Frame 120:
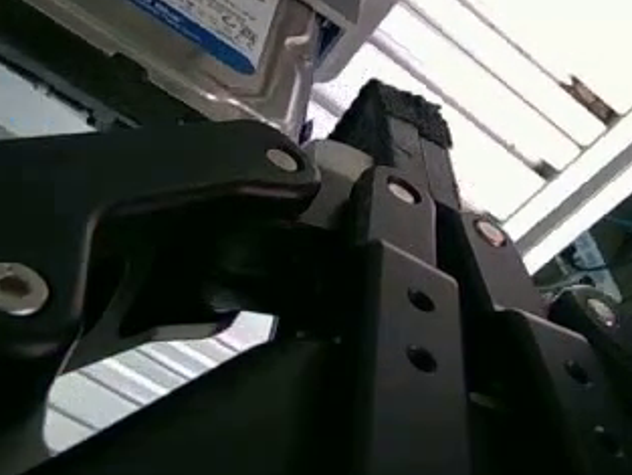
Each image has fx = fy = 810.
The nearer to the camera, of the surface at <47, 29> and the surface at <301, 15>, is the surface at <47, 29>.
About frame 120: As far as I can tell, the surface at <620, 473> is 0.080 metres from the camera.
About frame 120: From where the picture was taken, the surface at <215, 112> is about 0.216 metres away.
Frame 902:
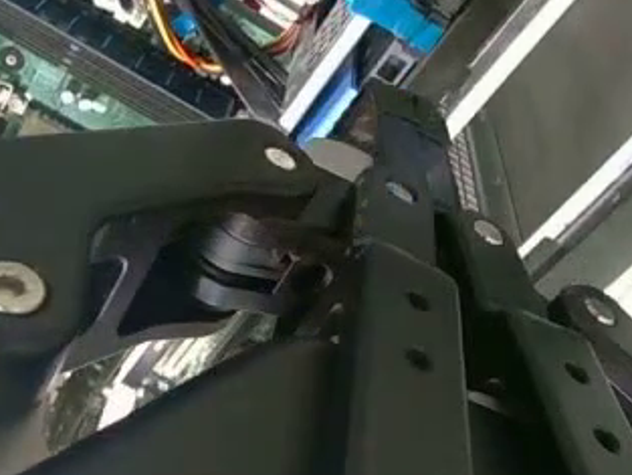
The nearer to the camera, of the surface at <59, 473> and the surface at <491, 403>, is the surface at <59, 473>.
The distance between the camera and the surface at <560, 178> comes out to 0.283 metres.
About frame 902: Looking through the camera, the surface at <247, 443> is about 0.073 metres away.
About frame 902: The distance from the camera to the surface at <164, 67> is 0.357 metres.
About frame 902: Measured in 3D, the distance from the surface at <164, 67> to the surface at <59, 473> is 0.312 metres.
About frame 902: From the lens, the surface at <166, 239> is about 0.099 metres away.
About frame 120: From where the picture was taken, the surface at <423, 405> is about 0.078 metres away.
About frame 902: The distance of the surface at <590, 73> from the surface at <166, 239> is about 0.239 metres.
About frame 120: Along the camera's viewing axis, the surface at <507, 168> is 0.393 metres out.
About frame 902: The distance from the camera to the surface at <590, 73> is 0.295 metres.
